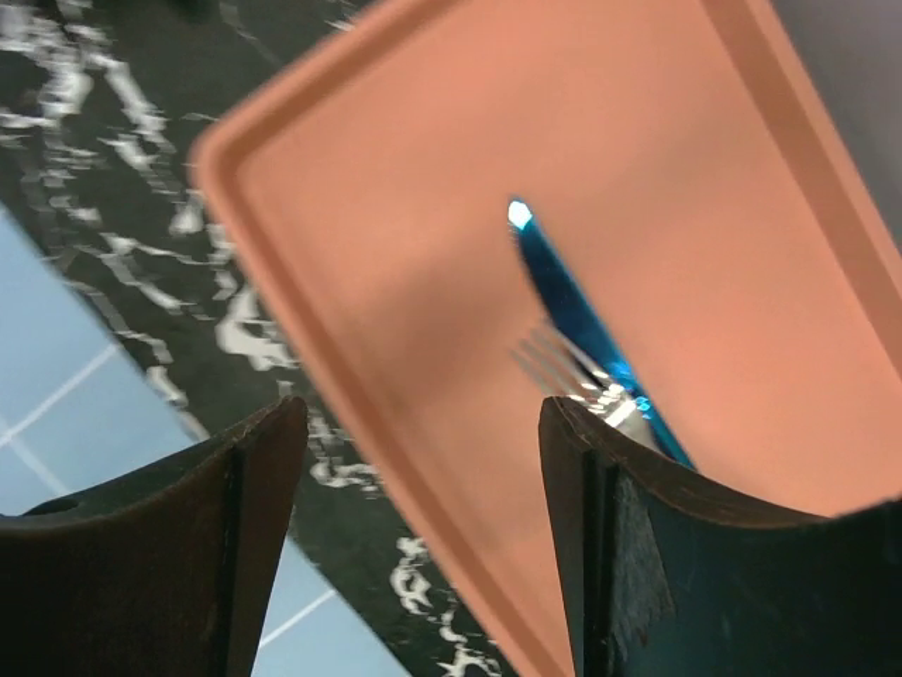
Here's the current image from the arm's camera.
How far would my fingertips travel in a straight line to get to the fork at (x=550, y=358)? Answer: Approximately 11.4 cm
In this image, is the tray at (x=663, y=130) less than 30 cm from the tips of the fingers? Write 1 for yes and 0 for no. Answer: 1
